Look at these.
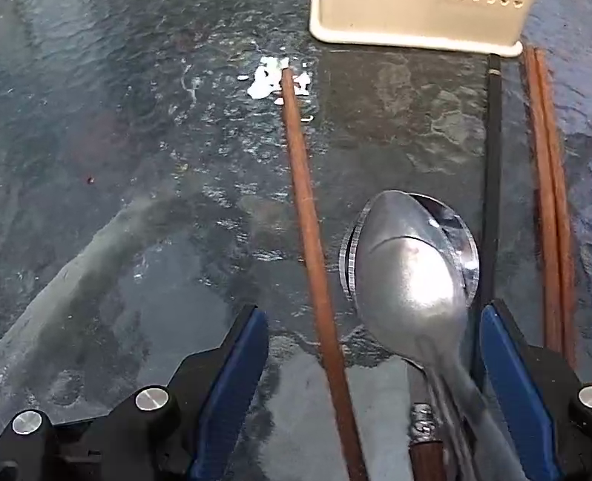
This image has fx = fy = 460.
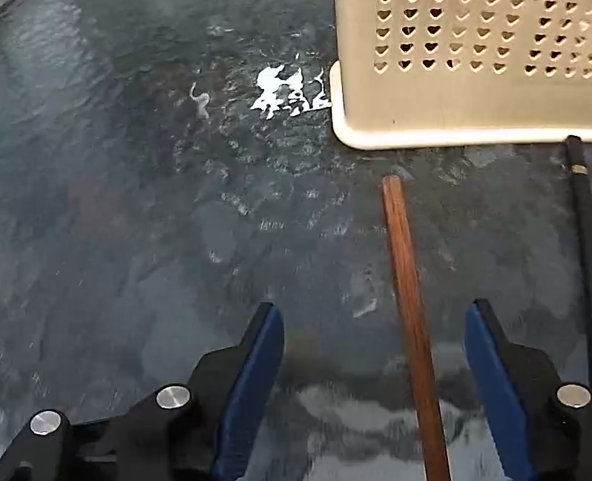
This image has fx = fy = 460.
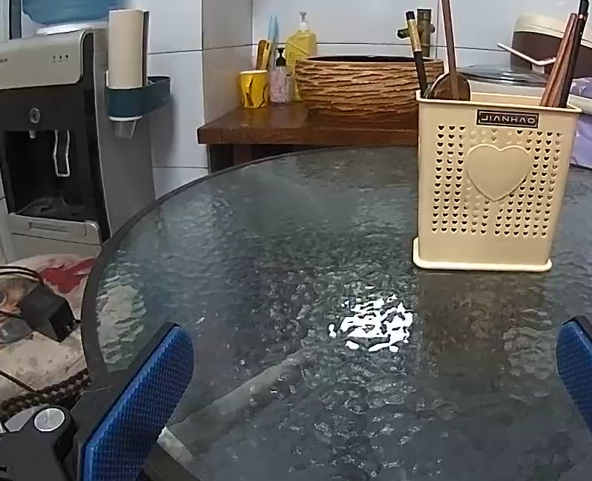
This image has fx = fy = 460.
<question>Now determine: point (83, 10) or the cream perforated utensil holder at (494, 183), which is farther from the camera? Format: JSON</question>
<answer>{"value": "point (83, 10)"}</answer>
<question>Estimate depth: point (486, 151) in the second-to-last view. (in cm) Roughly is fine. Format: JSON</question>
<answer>{"value_cm": 18}</answer>
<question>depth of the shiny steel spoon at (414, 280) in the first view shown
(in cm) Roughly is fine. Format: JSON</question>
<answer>{"value_cm": 13}</answer>
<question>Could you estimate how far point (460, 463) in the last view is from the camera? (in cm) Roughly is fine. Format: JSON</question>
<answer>{"value_cm": 22}</answer>
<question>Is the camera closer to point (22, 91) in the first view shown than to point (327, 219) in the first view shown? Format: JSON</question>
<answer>{"value": false}</answer>
